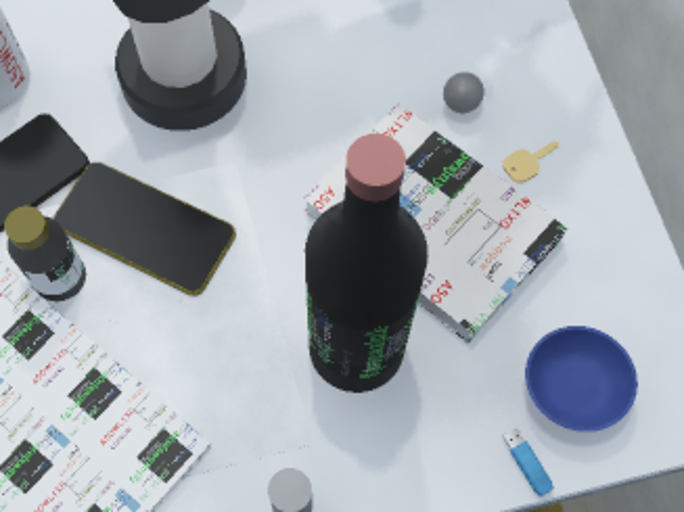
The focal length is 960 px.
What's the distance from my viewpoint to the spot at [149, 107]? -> 32.0 inches
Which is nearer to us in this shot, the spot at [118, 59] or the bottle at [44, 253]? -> the bottle at [44, 253]
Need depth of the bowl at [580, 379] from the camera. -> 29.7 inches
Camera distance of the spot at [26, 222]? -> 27.3 inches
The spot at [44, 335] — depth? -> 29.6 inches
